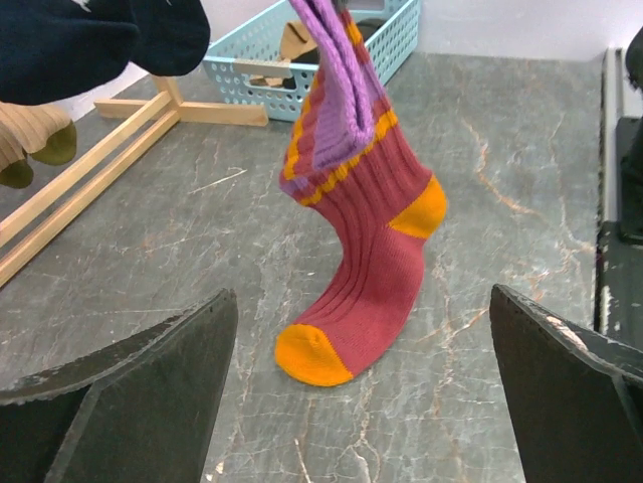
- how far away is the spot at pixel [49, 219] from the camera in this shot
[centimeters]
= 47.1
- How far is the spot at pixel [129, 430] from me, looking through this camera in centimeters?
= 8.5
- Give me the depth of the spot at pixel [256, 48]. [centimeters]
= 64.8
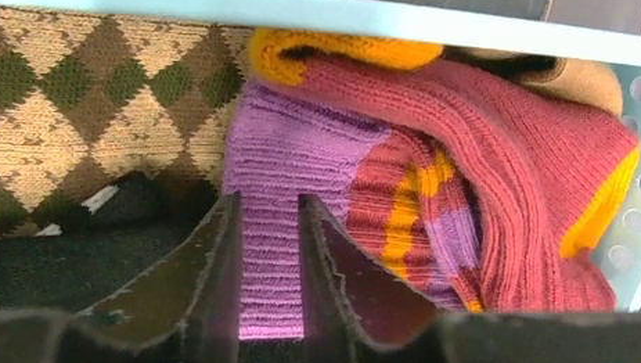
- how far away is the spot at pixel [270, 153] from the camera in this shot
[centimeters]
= 16.0
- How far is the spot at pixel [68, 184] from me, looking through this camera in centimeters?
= 15.4
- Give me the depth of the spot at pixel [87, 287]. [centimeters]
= 15.2
